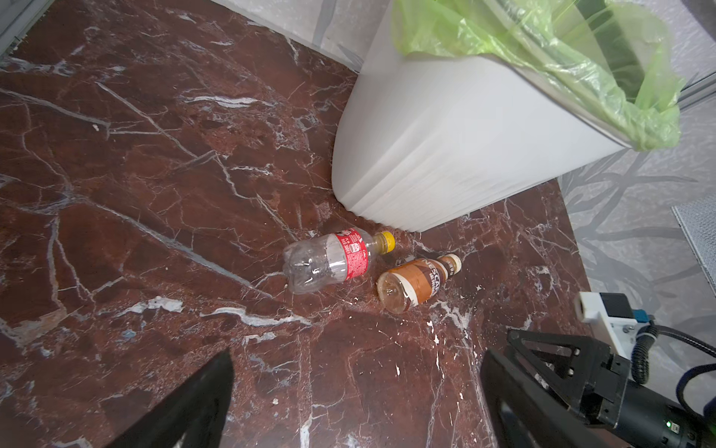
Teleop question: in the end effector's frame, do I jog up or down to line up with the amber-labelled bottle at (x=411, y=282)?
down
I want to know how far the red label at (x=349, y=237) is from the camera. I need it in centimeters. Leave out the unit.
32.4
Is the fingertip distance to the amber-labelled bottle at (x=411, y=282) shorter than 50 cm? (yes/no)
yes
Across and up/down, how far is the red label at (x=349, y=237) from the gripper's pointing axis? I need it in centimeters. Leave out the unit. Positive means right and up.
[-0.6, -7.3]
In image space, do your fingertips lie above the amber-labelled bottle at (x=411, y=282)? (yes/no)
no
